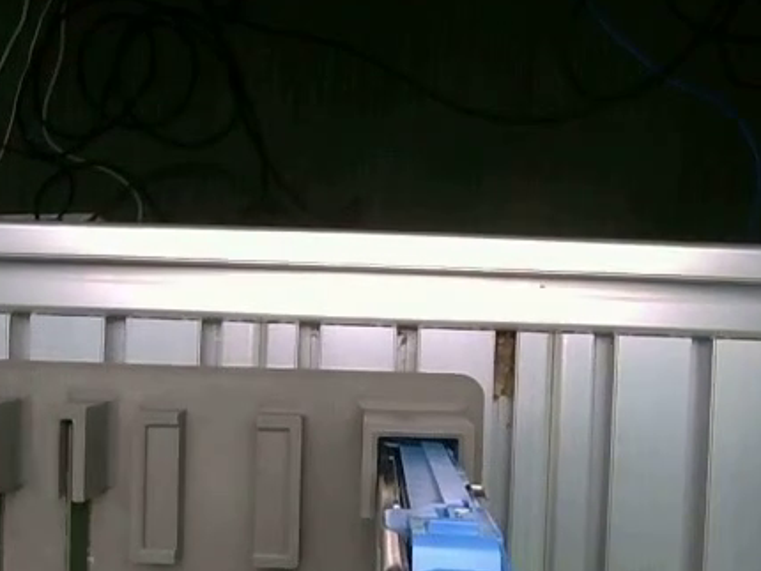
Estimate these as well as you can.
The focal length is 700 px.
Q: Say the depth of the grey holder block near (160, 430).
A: Estimated at 27 cm.
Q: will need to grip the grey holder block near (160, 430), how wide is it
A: Around 2 cm across.
